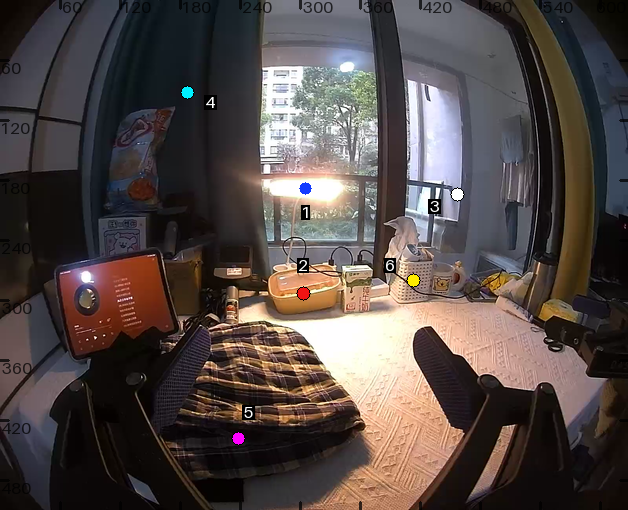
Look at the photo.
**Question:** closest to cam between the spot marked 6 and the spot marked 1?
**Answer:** the spot marked 1

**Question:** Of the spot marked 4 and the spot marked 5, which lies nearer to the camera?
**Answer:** the spot marked 5

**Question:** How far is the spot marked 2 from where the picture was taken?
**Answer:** 53.2 centimetres

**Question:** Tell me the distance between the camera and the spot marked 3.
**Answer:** 206.0 centimetres

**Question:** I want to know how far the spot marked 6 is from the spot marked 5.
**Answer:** 53.6 centimetres

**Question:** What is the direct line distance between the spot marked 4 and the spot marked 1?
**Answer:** 45.8 centimetres

